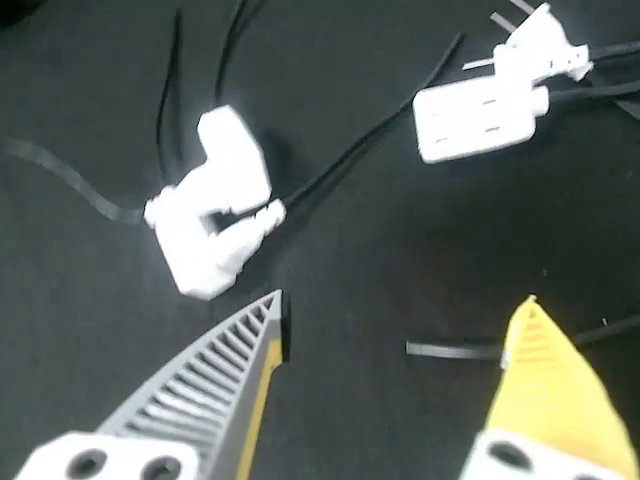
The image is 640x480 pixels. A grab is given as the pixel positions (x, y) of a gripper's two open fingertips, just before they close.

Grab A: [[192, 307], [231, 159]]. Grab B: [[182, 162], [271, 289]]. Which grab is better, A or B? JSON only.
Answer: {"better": "B", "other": "finger_hits_object"}

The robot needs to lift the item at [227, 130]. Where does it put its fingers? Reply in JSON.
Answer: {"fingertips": [[180, 172], [282, 260]]}

